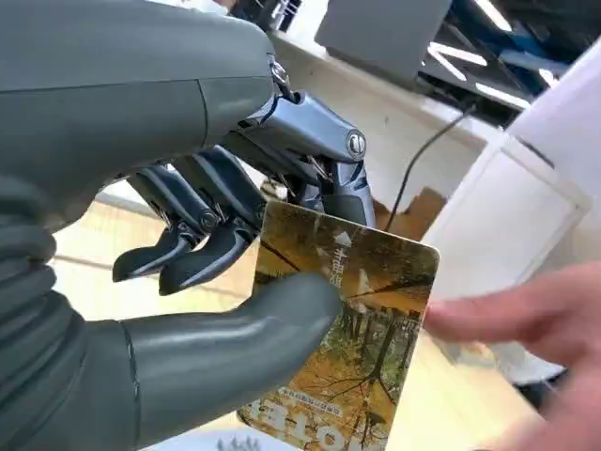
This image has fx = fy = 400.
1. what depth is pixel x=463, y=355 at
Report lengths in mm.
Roughly 497 millimetres.
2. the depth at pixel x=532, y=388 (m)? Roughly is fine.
Roughly 0.51 metres from the viewpoint.
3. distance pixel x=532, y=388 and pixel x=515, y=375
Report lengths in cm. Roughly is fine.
That's roughly 3 centimetres.
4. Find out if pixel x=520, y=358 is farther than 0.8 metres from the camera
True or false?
false
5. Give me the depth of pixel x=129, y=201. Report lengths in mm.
Roughly 383 millimetres from the viewpoint.
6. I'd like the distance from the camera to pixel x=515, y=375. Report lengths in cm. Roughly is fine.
52 centimetres, roughly.
